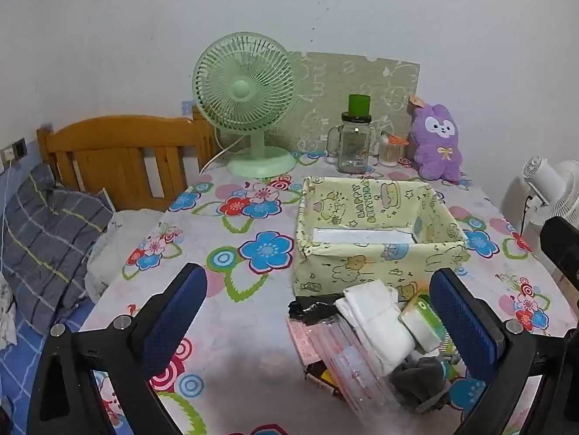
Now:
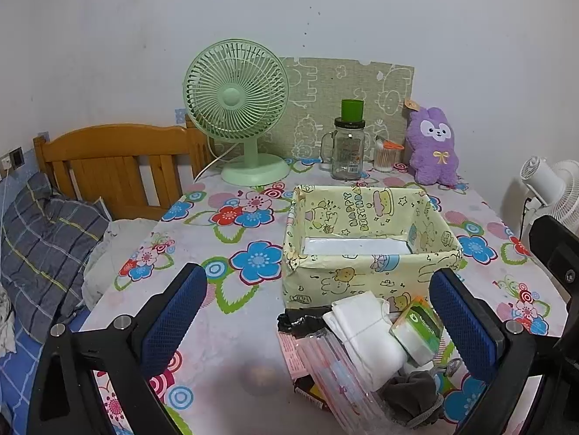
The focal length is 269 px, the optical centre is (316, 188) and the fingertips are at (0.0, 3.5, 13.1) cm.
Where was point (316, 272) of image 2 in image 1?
[329, 259]
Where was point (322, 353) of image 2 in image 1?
[334, 339]
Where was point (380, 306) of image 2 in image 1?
[390, 294]
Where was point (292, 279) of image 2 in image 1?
[303, 267]
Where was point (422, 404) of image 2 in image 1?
[430, 389]
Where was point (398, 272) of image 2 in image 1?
[406, 261]
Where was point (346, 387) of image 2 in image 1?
[358, 371]
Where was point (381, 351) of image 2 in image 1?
[391, 337]
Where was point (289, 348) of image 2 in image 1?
[301, 335]
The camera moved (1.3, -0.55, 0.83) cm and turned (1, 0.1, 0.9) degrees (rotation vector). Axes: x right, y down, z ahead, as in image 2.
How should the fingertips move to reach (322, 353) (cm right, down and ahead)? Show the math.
In image 1: (334, 339)
Lens distortion: too large to triangulate
Estimated depth ≈ 20.3 cm
Right of the camera ≈ 0.5 cm
Down from the camera ≈ 14.3 cm
Offset = (right, down, depth) - fingertips = (0.5, 14.3, 20.3) - (0.0, 3.5, 13.1) = (0.5, 10.8, 7.2) cm
If I closed now, would that point be between the fingertips? no
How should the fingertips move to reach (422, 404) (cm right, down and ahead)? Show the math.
In image 1: (430, 389)
Lens distortion: too large to triangulate
Estimated depth ≈ 15.7 cm
Right of the camera ≈ 8.8 cm
Down from the camera ≈ 18.0 cm
Offset = (right, down, depth) - fingertips = (8.8, 18.0, 15.7) - (0.0, 3.5, 13.1) = (8.8, 14.5, 2.6) cm
If I closed now, would that point be between the fingertips? no
